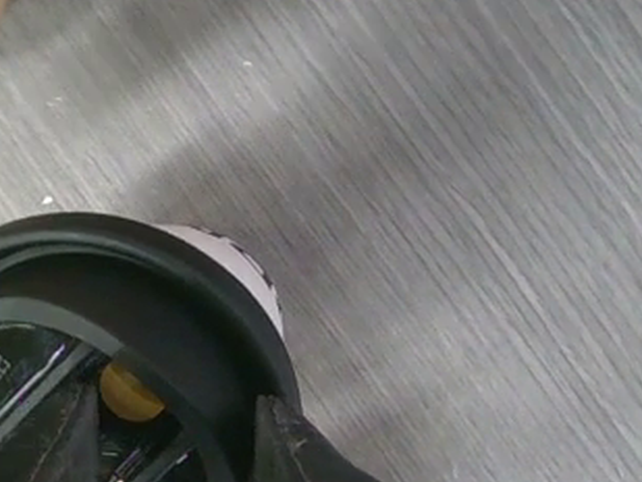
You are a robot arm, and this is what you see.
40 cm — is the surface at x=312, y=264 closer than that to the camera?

Yes.

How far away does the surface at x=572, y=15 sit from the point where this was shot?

25.0 cm.

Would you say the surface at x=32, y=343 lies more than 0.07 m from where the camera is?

Yes.

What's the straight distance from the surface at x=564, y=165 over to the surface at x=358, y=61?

6.8 cm.

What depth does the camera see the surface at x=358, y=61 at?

25.3 cm.

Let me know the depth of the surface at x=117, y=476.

13.8 cm.

